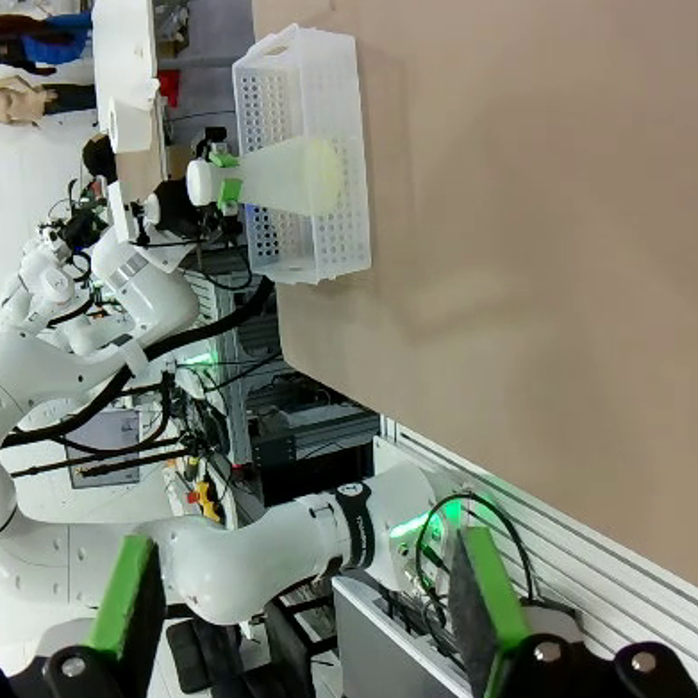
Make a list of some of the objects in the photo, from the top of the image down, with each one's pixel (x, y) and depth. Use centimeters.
white plastic basket: [295, 81]; 78.5 cm
white plastic bottle: [302, 175]; 67.1 cm

